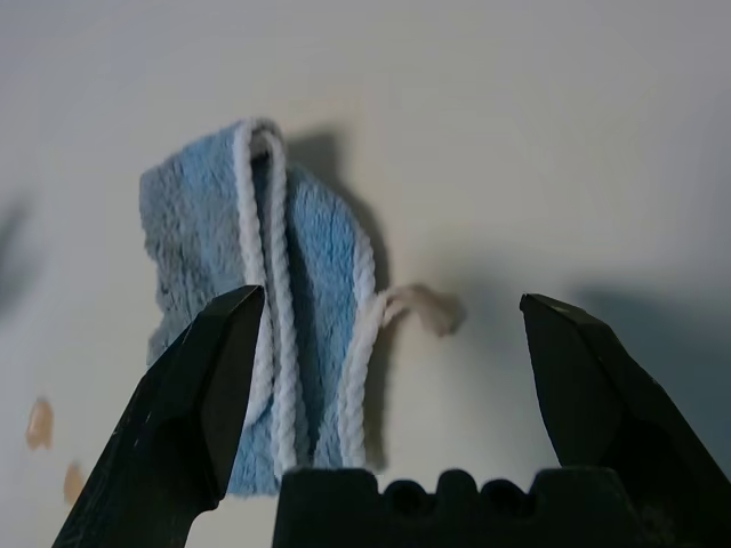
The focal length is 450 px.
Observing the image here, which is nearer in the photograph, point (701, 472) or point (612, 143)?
point (701, 472)

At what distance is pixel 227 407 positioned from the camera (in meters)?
0.092

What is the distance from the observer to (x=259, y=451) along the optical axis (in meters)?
0.185

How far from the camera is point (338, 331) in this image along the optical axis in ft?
0.594

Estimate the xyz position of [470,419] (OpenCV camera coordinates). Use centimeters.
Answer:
(3.7, 4.9, 15.1)

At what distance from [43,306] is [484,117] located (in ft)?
1.268

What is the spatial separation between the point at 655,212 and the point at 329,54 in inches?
6.45

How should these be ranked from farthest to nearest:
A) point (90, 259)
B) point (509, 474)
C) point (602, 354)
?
1. point (90, 259)
2. point (509, 474)
3. point (602, 354)

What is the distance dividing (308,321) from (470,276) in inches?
2.68

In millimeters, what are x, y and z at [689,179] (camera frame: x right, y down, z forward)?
(95, -27, 128)

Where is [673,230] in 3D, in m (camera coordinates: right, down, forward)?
(0.091, -0.013, 0.129)

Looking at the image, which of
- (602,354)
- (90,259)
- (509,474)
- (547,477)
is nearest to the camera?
(547,477)

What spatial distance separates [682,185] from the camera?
0.129m

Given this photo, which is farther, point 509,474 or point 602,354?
point 509,474

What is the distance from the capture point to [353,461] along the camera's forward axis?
16.6 centimetres

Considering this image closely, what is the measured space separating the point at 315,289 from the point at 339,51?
119mm

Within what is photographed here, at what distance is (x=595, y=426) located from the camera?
0.086 m

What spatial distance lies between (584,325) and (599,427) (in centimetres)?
2.3

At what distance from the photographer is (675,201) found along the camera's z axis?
5.10 inches

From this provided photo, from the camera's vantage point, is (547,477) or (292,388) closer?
(547,477)

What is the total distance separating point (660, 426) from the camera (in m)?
0.075

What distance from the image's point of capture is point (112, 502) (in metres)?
0.061

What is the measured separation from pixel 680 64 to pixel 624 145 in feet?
0.093
